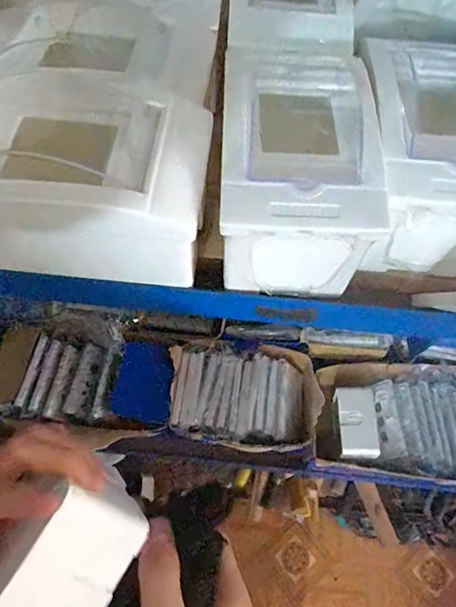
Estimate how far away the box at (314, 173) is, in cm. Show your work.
Edges: (303, 53), (303, 295)
Real span ≈ 12.7 cm
Span in the image = 295 - 53 = 242 px
Focal length ≈ 440 px
Depth = focal length · real span / span in the image = 440 · 12.7 / 242 = 23.1 cm
